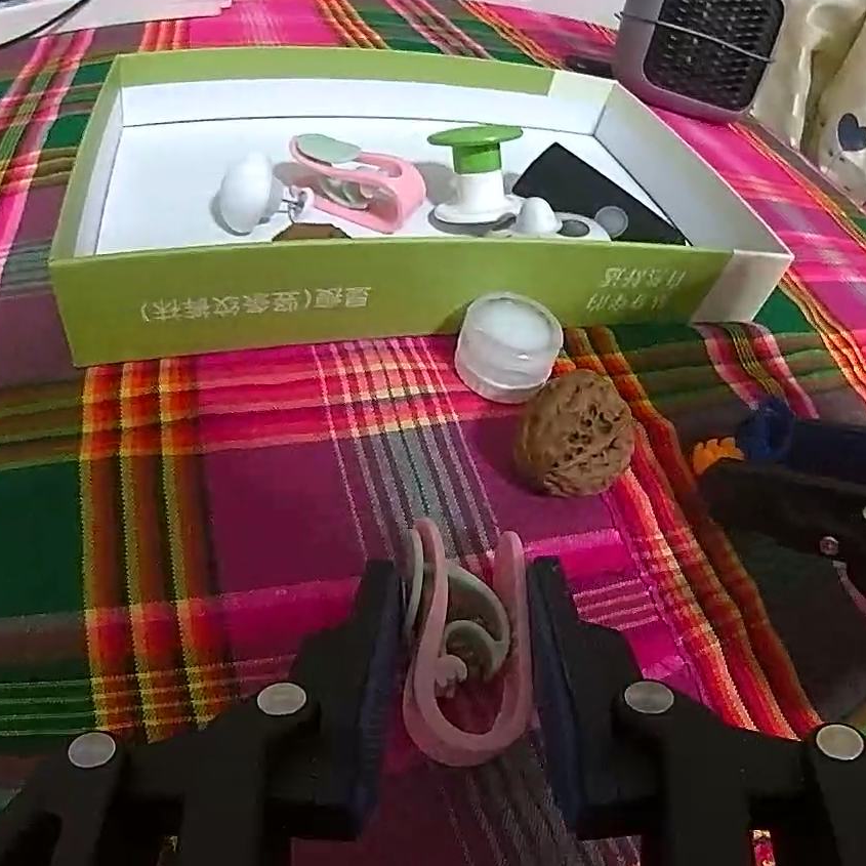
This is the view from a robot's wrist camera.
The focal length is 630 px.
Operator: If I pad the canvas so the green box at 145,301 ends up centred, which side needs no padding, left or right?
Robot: right
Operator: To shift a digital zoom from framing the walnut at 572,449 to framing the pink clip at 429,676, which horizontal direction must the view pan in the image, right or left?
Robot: left
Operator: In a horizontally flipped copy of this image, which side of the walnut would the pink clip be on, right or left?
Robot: right
